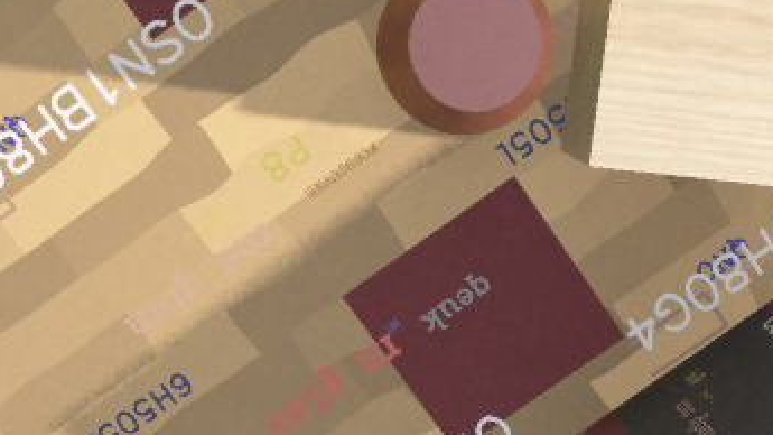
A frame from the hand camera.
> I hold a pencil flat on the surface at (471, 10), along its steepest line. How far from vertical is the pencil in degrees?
90 deg
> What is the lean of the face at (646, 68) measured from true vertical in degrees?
90 deg
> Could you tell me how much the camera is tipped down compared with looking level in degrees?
82 deg
